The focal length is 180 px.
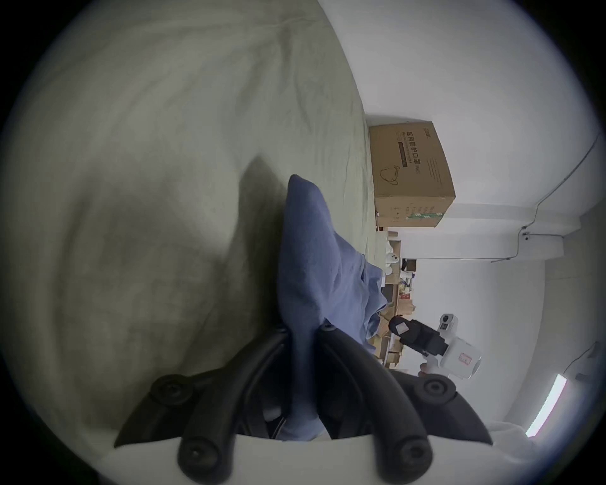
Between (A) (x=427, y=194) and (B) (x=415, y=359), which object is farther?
(B) (x=415, y=359)

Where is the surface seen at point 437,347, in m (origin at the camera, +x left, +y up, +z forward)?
(-0.242, -0.188, 0.228)

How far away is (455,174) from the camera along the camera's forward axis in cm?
126.9

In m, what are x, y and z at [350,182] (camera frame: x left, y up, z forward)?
(-0.086, 0.109, 0.307)

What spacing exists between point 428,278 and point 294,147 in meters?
3.359

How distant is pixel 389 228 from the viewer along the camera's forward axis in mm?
2842

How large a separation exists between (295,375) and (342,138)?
323 millimetres

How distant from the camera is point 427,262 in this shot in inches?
104.72

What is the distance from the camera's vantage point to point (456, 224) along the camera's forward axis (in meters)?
2.019

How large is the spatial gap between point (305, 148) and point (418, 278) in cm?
329.7

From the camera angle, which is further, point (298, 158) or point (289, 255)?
point (298, 158)

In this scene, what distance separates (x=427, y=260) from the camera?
2.667 meters

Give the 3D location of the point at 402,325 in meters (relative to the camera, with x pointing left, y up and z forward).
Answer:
(-0.184, -0.152, 0.280)

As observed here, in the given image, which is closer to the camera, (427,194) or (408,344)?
(408,344)

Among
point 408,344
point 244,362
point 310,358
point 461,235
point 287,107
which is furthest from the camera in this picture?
point 461,235

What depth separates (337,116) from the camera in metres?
0.244

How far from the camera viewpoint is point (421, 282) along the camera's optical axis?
2.634 meters

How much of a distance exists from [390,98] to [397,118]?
19.2cm

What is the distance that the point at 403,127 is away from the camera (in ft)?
3.117

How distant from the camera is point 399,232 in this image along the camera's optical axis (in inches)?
114.61

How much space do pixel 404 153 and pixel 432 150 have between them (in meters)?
0.194

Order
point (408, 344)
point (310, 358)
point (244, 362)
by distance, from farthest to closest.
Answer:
1. point (408, 344)
2. point (310, 358)
3. point (244, 362)

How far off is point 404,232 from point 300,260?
332.0 cm
